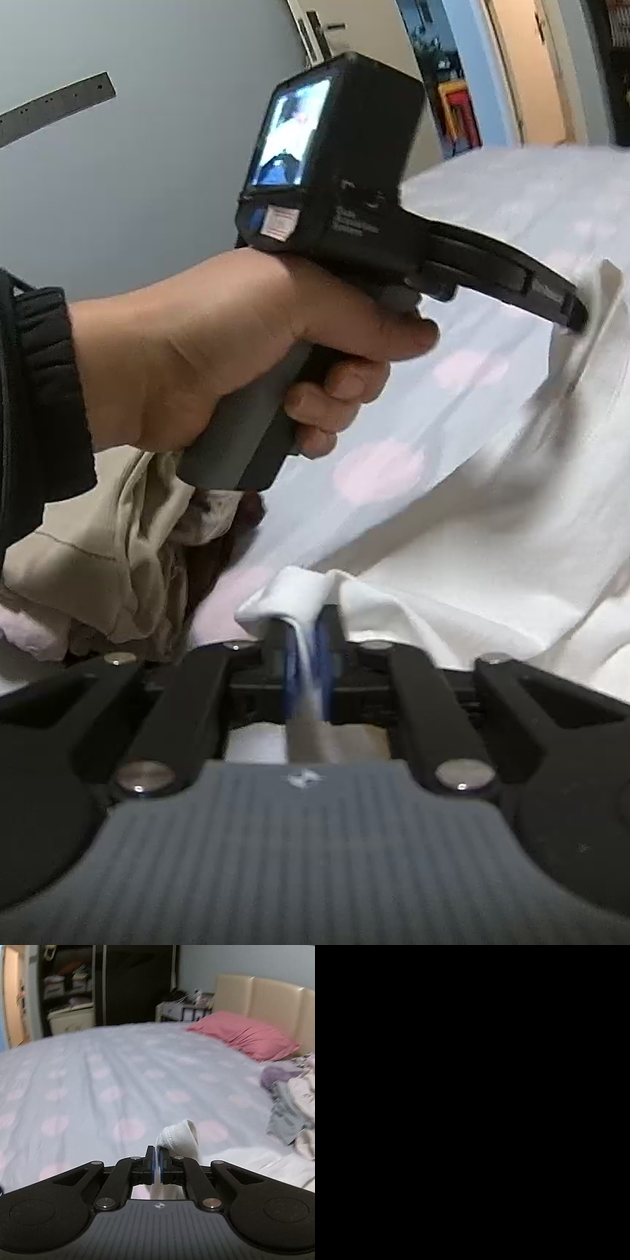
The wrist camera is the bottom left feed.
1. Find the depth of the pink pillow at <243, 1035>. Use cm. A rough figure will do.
91 centimeters.
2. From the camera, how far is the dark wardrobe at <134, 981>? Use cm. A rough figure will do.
180 centimeters.
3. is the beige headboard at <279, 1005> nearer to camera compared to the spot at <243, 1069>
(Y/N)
N.
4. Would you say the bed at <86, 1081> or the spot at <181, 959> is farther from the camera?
The spot at <181, 959>.
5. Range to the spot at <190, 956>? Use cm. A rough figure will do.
167 centimeters.
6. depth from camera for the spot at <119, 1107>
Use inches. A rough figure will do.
16 inches.
